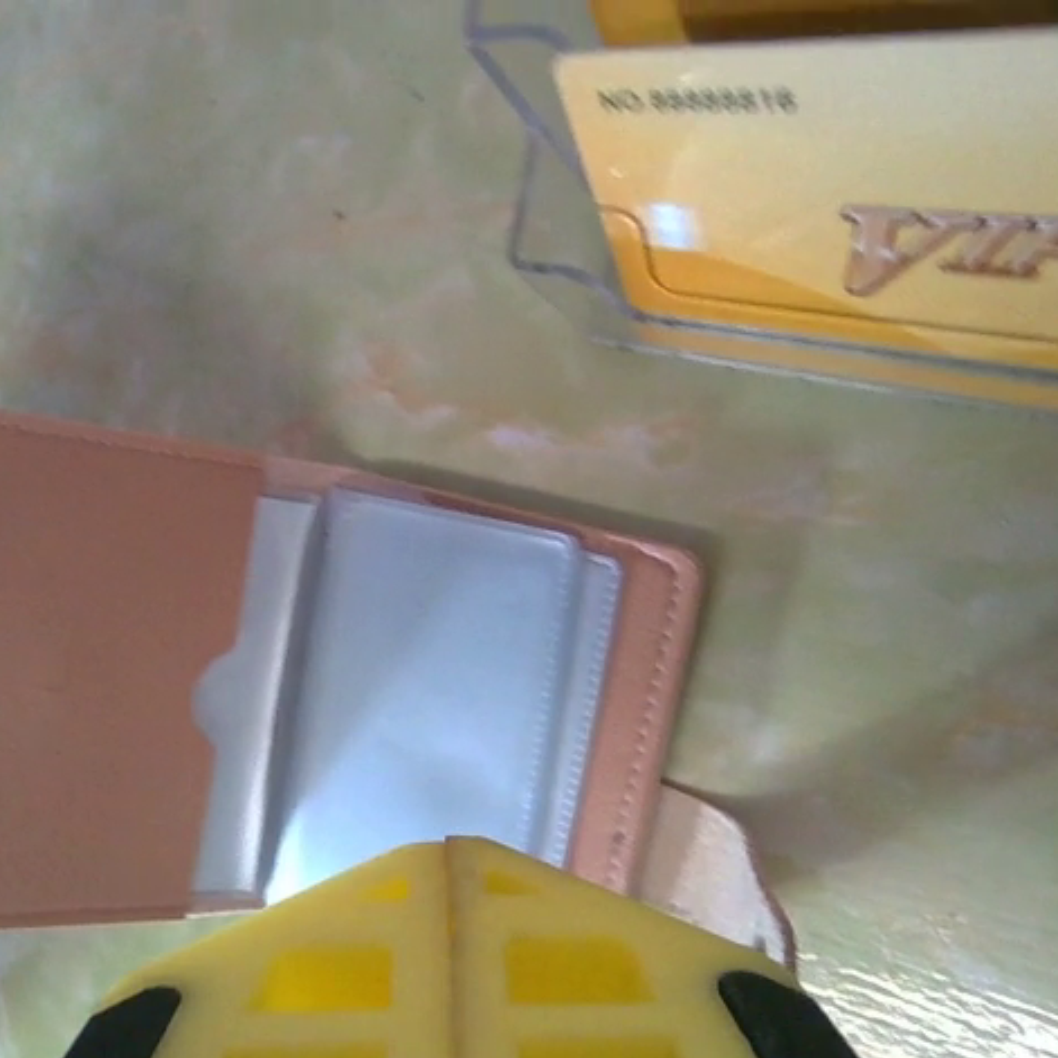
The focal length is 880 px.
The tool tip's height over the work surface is 7.2cm.
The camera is 14.8cm above the work surface.
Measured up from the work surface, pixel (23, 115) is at 0.0cm.
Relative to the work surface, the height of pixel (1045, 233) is 3.0cm.
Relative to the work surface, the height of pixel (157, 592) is 3.9cm.
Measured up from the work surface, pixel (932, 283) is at 2.1cm.
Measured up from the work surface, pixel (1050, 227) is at 3.1cm.
